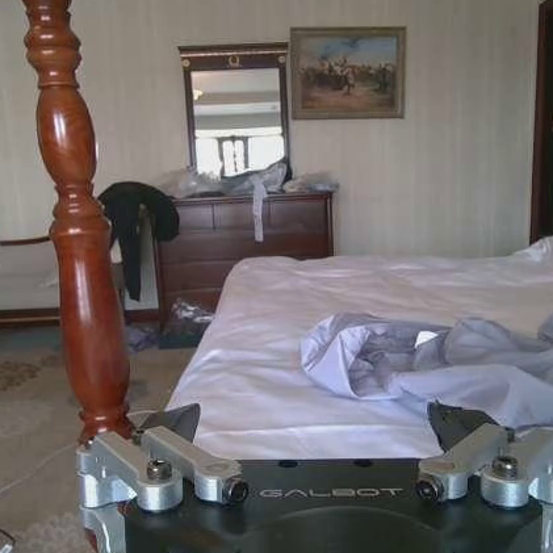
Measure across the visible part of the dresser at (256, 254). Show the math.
Actual size ≈ 116.6 cm
Edges: (155, 261), (333, 250)
Size in the image = √((333 − 155)² + (261 − 250)²) = 178 px
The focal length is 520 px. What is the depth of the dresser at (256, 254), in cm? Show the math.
Depth = focal length × actual size ÷ size in the image = 520 × 116.6 ÷ 178 = 340.6 cm
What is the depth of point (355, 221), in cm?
387.5
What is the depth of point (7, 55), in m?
3.539
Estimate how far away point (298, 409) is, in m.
0.557
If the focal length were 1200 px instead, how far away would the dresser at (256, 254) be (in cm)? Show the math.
Depth = focal length × actual size ÷ size in the image = 1200 × 116.6 ÷ 178 = 786.1 cm
